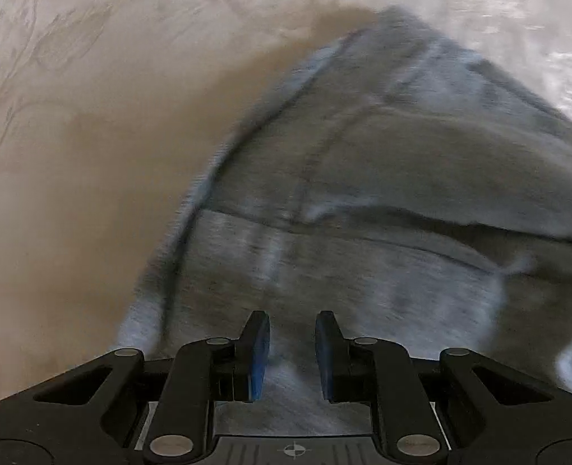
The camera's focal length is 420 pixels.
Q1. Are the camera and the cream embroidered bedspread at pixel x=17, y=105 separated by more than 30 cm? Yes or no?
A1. no

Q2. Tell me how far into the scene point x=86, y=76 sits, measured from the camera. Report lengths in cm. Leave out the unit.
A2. 20.7

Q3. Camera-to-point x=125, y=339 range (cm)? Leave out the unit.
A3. 14.7

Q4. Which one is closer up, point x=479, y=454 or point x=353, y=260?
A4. point x=479, y=454

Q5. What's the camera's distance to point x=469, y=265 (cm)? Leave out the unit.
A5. 15.1

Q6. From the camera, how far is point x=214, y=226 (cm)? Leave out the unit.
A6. 15.9

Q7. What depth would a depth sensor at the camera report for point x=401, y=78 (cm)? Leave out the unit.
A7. 18.2

